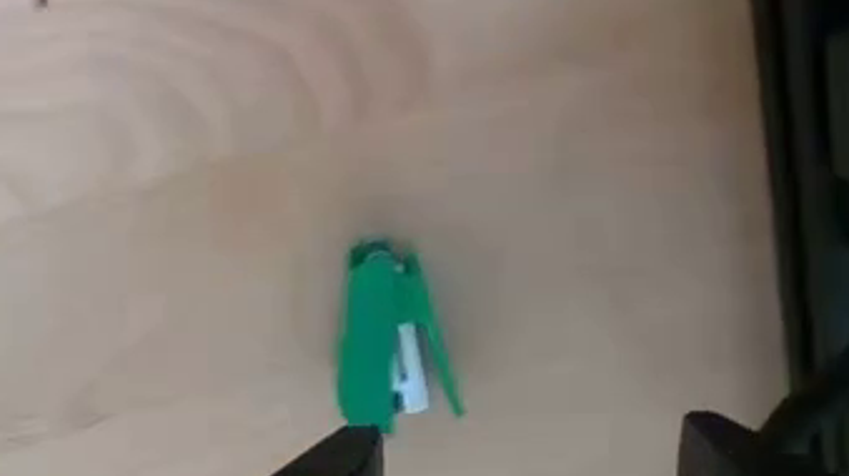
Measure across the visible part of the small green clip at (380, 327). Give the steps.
Actual size ≈ 3.6 cm
Edge pixels: (358, 244), (402, 411)
Size in pixels = √((402 - 358)² + (411 - 244)²) = 173 px
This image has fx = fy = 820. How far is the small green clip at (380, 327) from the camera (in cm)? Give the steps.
Depth = focal length × actual size / size in pixels = 820 × 3.6 / 173 = 17.1 cm
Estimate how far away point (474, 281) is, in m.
0.17
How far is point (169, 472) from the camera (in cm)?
17.6
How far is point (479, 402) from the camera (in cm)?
17.6
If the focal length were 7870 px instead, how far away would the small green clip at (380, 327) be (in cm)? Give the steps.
Depth = focal length × actual size / size in pixels = 7870 × 3.6 / 173 = 163.8 cm
